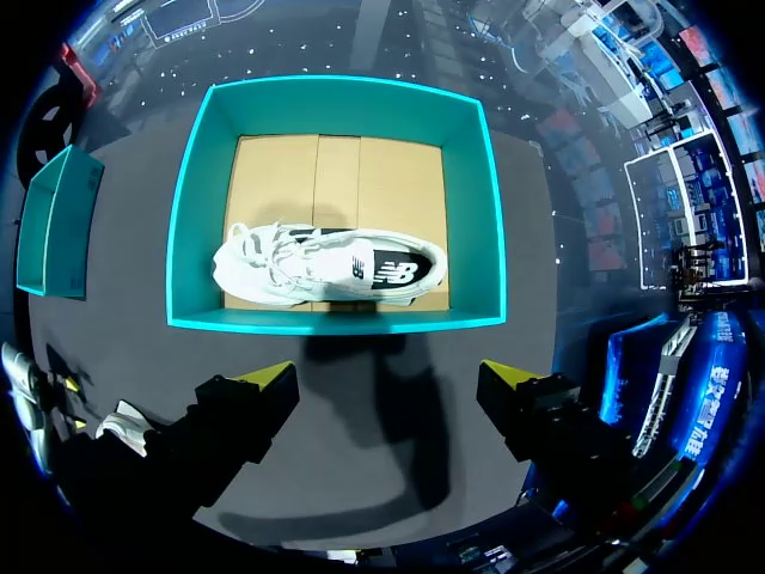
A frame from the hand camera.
Estimate the distance between the camera and the teal shoebox at column 335, row 85.
Answer: approximately 24.8 centimeters
will need to grip the white shoe at column 329, row 269, how wide is it
Answer: approximately 7.7 centimeters
depth of the white shoe at column 329, row 269
Answer: approximately 26.7 centimeters
